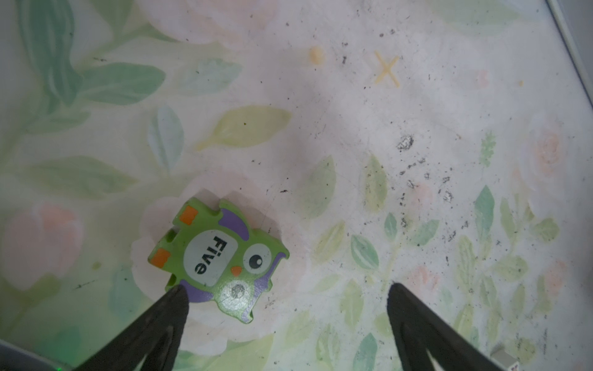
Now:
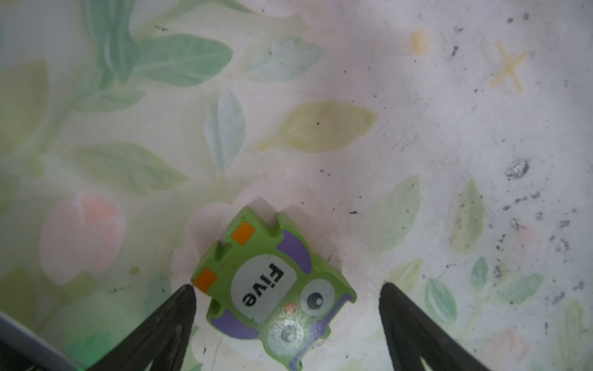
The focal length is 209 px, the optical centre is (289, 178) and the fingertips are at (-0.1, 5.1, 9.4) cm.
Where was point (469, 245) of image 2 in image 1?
[379, 205]
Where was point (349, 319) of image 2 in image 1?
[293, 278]
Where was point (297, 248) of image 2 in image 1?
[236, 221]
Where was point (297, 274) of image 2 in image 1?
[238, 242]
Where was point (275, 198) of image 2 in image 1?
[217, 187]
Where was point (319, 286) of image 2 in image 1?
[258, 249]
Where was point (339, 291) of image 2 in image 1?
[274, 250]
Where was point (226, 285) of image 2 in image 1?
[179, 260]
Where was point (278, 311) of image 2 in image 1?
[226, 274]
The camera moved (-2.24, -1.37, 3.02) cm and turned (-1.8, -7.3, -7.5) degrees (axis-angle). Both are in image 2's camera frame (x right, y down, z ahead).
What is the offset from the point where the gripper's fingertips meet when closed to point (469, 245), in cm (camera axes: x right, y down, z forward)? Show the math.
Match in image 1: (379, 205)
Lens distortion: small
Corrected for the turn = (379, 205) rotated by (1.8, 7.3, 7.5) degrees = (408, 214)
Shift in x = 408 - 469 = -61 px
Pixels from centre = 408 - 289 = 119 px
Depth = (focal length * move right - pixels from centre * move ahead) / shift = (209 * (-2.24) - 119 * 3.02) / (-61) = (-468.16 - 359.38) / (-61) = -827.54 / (-61) = 13.6 cm
Right of the camera ~ 11.8 cm
Down from the camera ~ 4.1 cm
From the fingertips = (right, down, depth) - fingertips = (11.8, 4.1, 13.6) - (-0.1, 5.1, 9.4) = (11.9, -1.0, 4.2) cm
Between the fingers? no
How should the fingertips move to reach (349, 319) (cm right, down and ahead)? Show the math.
Match in image 1: (293, 278)
Lens distortion: small
Corrected for the turn = (293, 278) rotated by (1.8, 7.3, 7.5) degrees = (307, 272)
Shift in y = 272 - 319 = -47 px
Pixels from centre = 272 - 178 = 94 px
Depth = (focal length * move down - pixels from centre * move ahead) / shift = (209 * (-1.37) - 94 * 3.02) / (-47) = (-286.33 - 283.88) / (-47) = -570.21 / (-47) = 12.1 cm
Right of the camera ~ 3.5 cm
Down from the camera ~ 7.7 cm
From the fingertips = (right, down, depth) - fingertips = (3.5, 7.7, 12.1) - (-0.1, 5.1, 9.4) = (3.6, 2.6, 2.7) cm
Between the fingers? no
